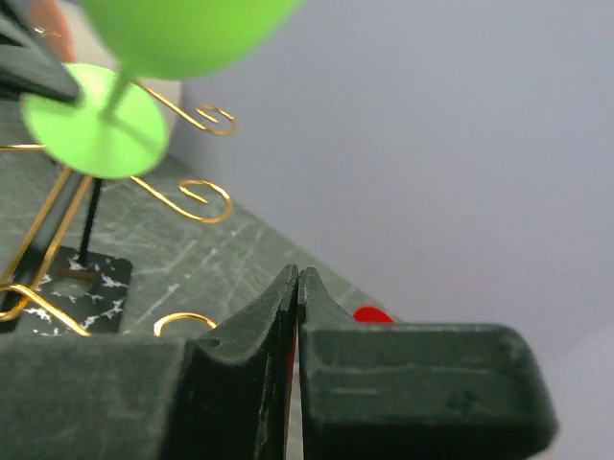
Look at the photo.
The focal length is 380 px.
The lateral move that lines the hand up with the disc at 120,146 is 11 cm to the left.
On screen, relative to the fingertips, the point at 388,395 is lower.
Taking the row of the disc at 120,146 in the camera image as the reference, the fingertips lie below it.
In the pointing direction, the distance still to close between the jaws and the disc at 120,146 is 9 cm.
